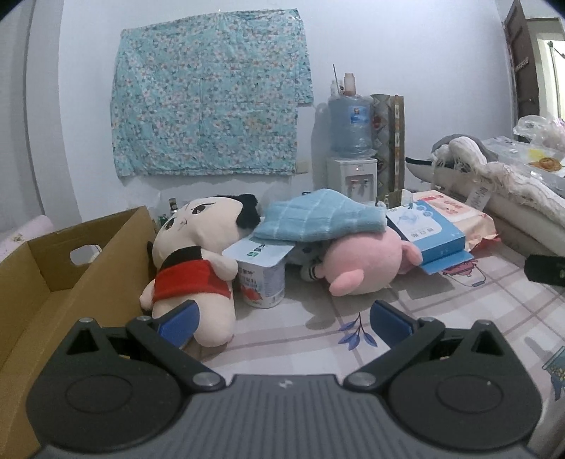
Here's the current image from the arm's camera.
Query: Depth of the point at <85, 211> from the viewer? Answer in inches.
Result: Approximately 41.0 in.
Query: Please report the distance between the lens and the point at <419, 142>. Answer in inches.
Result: Approximately 65.5 in.
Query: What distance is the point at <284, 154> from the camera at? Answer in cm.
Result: Approximately 161.0 cm.
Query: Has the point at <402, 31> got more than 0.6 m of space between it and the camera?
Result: Yes.
